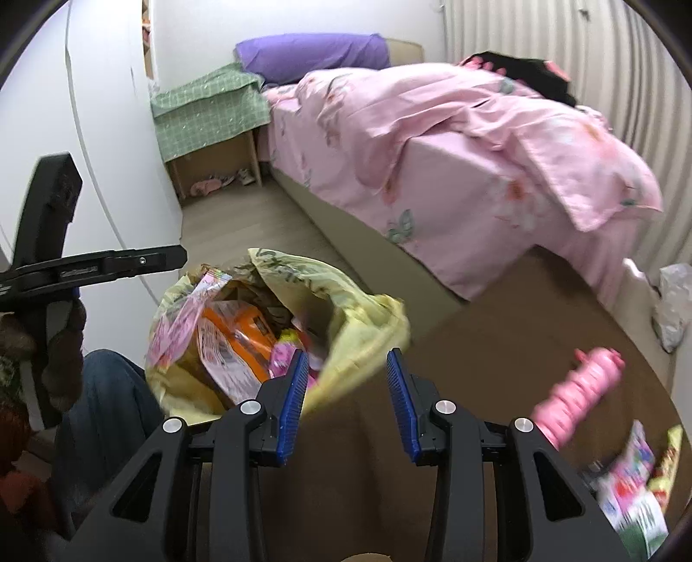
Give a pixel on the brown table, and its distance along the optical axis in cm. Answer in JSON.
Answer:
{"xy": [476, 346], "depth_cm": 19.1}

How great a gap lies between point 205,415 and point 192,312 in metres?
0.097

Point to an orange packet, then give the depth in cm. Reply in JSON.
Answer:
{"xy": [234, 342], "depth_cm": 29.2}

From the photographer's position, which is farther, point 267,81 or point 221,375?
point 267,81

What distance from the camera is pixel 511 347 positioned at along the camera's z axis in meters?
0.187

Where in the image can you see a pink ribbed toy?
(575, 394)

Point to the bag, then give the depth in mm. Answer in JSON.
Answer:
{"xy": [346, 303], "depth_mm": 245}

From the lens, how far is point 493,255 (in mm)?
375

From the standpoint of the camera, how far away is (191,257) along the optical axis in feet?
3.754

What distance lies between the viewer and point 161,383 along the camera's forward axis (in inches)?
7.50

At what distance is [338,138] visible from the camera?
0.525 m

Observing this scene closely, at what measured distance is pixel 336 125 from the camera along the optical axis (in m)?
0.492

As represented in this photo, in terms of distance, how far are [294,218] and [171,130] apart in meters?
0.946

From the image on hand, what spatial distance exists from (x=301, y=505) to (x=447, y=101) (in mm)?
609

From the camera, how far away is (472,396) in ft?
0.541

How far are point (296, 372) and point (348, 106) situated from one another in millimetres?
525

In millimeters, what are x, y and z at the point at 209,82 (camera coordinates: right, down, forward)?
(-781, -1194, 1025)

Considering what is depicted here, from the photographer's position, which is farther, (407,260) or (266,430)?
(407,260)

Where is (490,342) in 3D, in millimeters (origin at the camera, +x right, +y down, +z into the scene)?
(117, 42, 192)

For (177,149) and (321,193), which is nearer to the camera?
(321,193)

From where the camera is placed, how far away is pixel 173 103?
97.0 cm
